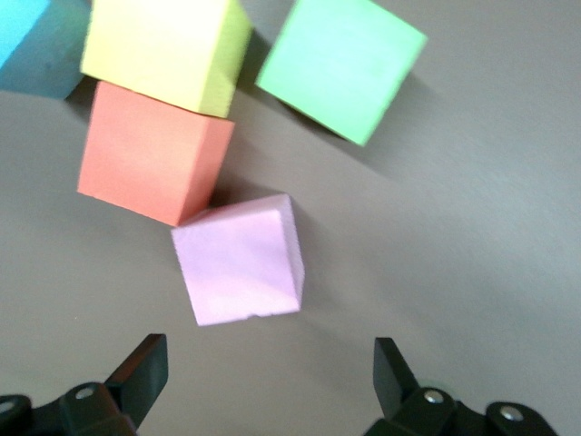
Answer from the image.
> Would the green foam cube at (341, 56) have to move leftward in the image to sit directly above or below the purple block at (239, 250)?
Yes.
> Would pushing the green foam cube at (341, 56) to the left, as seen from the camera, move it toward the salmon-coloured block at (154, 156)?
Yes.
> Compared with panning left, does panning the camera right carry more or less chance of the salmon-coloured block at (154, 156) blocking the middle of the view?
Less.
